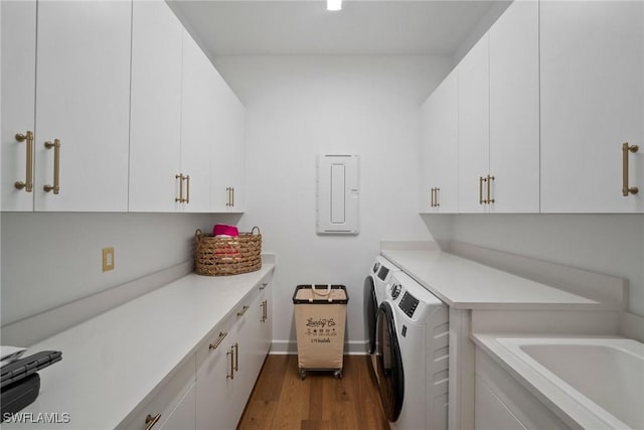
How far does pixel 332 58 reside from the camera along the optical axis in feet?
8.91

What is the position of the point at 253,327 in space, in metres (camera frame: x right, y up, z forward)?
(-0.46, -0.76, 1.99)

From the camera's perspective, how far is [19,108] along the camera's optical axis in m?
0.71

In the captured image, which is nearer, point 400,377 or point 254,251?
point 400,377

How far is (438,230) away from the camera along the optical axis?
273 cm

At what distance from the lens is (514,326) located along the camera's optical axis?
118cm

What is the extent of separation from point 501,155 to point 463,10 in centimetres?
137

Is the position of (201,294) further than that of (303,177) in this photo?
No

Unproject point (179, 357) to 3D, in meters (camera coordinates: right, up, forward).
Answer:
(-0.45, -0.45, 0.93)

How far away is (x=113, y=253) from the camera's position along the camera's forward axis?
4.79ft

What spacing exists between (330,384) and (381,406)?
0.45 meters

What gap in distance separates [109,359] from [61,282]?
1.58 feet

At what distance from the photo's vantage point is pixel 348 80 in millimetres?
2721

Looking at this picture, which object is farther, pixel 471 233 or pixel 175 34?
pixel 471 233

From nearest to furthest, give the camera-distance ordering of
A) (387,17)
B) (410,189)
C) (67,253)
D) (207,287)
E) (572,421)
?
(572,421)
(67,253)
(207,287)
(387,17)
(410,189)

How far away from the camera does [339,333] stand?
229 centimetres

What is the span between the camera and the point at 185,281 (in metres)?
1.98

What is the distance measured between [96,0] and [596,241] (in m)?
2.11

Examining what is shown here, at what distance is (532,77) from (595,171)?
1.63 ft

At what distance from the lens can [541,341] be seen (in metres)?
1.07

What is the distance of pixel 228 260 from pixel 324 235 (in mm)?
907

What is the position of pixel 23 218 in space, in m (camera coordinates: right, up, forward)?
(-1.05, -0.01, 1.03)

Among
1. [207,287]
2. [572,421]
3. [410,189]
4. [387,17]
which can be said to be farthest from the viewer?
[410,189]
